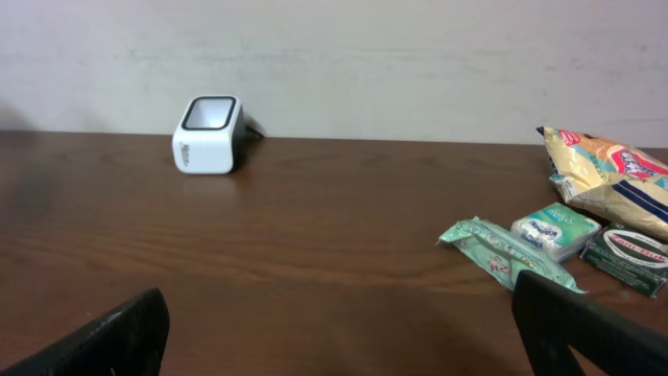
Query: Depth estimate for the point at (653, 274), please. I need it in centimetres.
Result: Close to 29.2 centimetres.
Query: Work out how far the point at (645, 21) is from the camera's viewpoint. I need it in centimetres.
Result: It's about 46.6 centimetres away.
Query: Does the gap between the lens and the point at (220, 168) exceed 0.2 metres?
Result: Yes
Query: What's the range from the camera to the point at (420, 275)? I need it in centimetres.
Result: I'd estimate 32.6 centimetres.
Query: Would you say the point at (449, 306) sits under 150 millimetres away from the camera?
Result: No
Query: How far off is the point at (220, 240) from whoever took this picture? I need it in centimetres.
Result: Somewhere near 37.6 centimetres.
